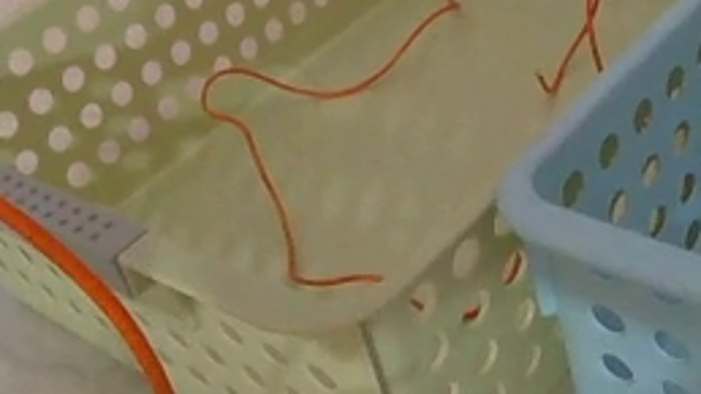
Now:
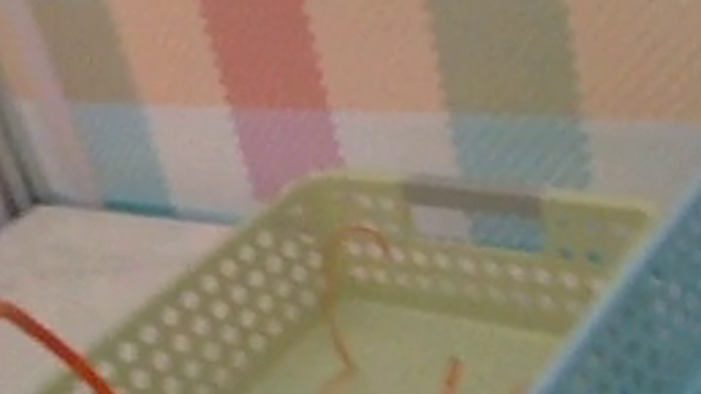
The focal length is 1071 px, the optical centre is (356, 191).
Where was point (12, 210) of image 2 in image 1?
out of view
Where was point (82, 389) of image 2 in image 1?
out of view
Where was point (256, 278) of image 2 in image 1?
out of view
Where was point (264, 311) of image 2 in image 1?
out of view
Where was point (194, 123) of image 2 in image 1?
out of view
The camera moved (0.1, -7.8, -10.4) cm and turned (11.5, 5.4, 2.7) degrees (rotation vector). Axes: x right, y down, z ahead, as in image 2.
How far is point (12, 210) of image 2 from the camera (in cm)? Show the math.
In image 1: out of view, so can't triangulate
Depth by eye: about 90.9 cm
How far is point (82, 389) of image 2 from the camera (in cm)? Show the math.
In image 1: out of view, so can't triangulate
Depth by eye: about 48.0 cm
